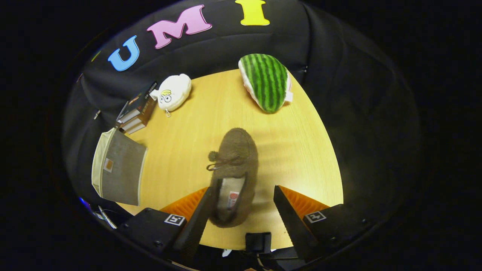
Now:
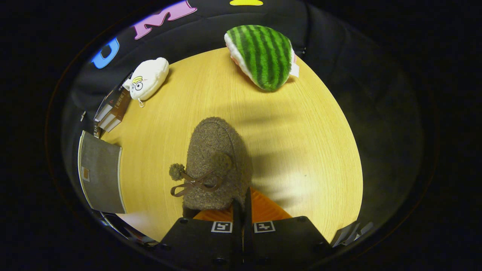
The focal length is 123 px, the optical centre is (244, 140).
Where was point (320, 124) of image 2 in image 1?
[304, 136]
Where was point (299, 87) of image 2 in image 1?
[292, 109]
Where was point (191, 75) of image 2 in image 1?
[211, 94]
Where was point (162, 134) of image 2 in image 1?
[189, 140]
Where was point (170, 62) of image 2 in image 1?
[191, 79]
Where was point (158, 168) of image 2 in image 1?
[185, 164]
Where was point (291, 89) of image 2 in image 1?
[286, 111]
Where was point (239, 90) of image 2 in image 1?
[249, 111]
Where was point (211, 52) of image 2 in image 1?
[226, 73]
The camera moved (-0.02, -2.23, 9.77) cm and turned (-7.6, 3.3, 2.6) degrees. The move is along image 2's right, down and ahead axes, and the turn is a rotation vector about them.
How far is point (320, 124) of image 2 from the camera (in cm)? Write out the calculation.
Same point in image 1: (304, 136)
Lens distortion: too large to triangulate
Depth: about 17.7 cm
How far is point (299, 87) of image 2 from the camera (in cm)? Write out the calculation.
Same point in image 1: (292, 109)
Lens distortion: too large to triangulate
Depth: about 21.6 cm
